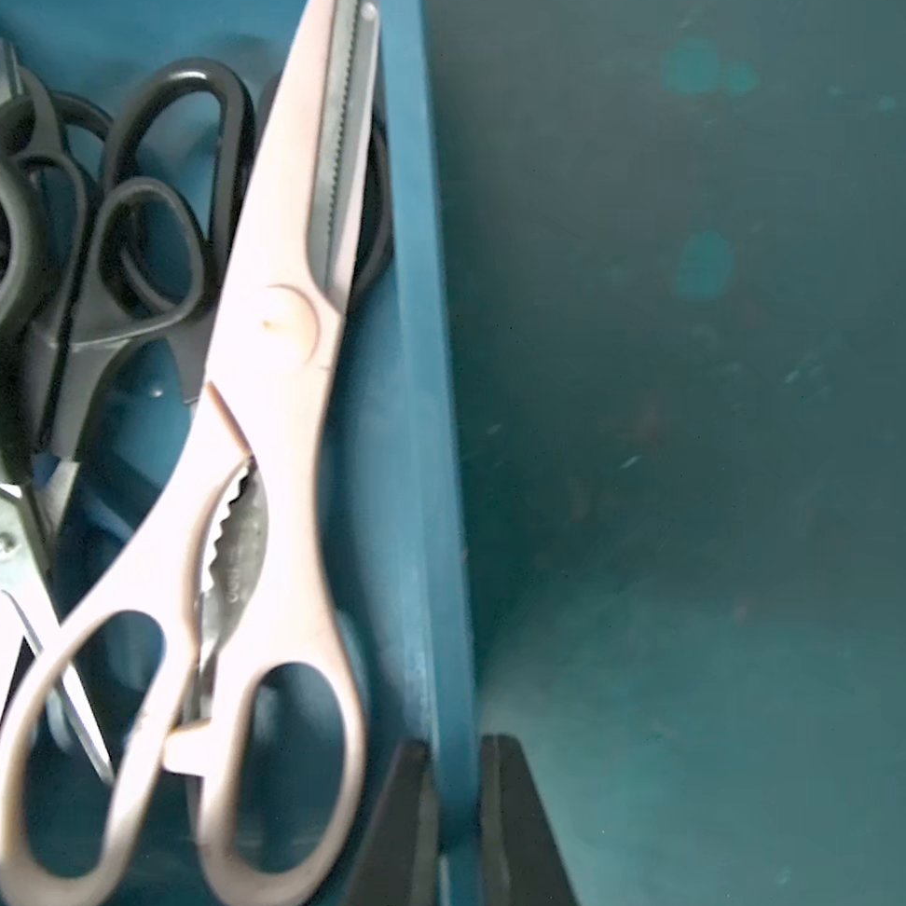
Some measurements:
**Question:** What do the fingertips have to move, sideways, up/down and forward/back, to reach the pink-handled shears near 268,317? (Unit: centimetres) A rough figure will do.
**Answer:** Left: 3 cm, then up: 5 cm, then forward: 6 cm.

